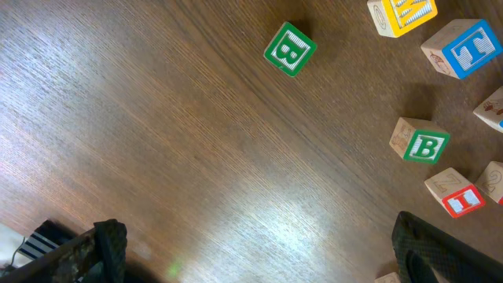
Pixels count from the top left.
How far forward, along the gripper's axis, is the wooden block at [464, 46] from the tips of the jaws (inches)? Just the number. Answer: 4.8
Should the end effector go left or right so it's aligned with the wooden block at [464, 46]? Answer: right
Measure how far the wooden block at [464, 46] sits above or below the gripper's centerline in the wrist view. In inches, please. Just the number. Positive means down. Answer: -2.1
